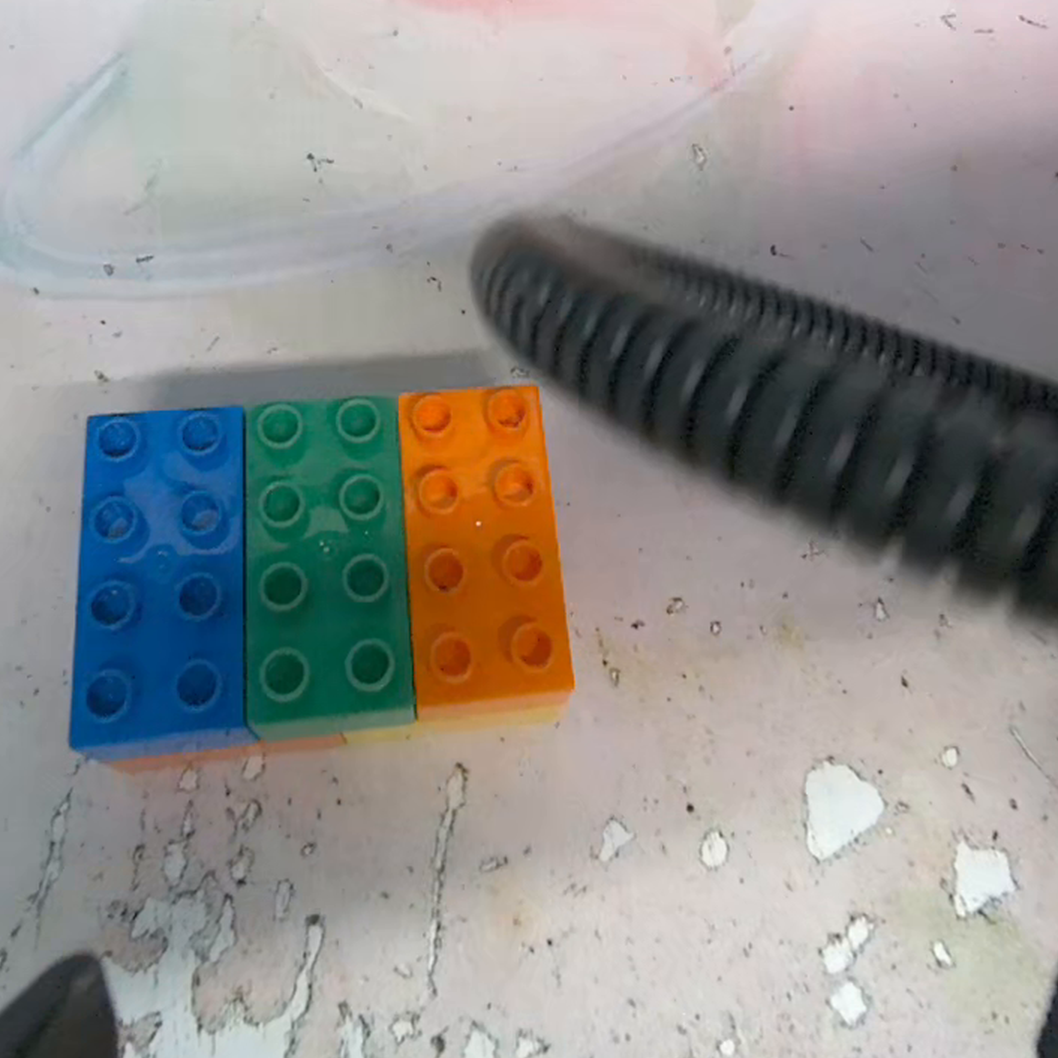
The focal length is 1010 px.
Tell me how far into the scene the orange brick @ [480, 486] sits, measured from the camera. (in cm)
Estimated at 21.6 cm.
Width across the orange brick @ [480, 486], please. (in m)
Maybe 0.030 m.
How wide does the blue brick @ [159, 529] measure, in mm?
It measures about 32 mm.
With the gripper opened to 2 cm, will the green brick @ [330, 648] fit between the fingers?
no
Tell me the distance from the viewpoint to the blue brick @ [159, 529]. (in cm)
I'd say 20.5 cm.
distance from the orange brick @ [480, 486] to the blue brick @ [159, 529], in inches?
roughly 2.6 in
